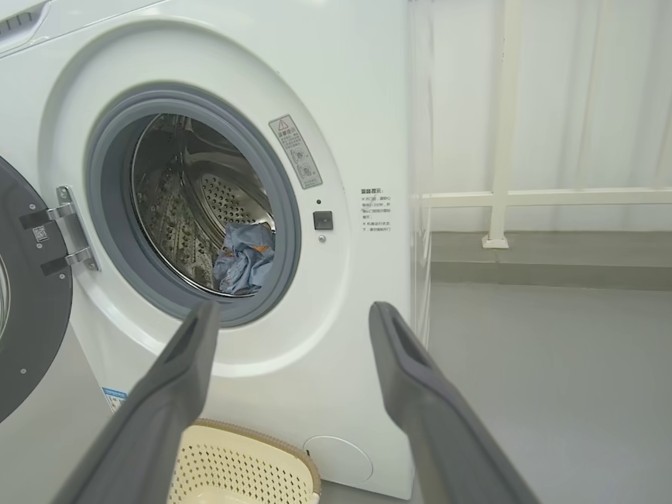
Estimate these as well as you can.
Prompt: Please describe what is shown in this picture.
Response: The picture shows a gripper in front of a white front-loading washing machine with its door open and a blue fabric item in the drum, with a cream-coloured perforated basket below and a grey floor to the right.

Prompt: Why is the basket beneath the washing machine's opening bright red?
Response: The basket is not bright red; it is cream-coloured.

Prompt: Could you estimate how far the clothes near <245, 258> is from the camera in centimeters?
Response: 61.0 centimeters.

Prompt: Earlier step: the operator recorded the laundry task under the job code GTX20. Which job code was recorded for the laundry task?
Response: The recorded job code was GTX20.

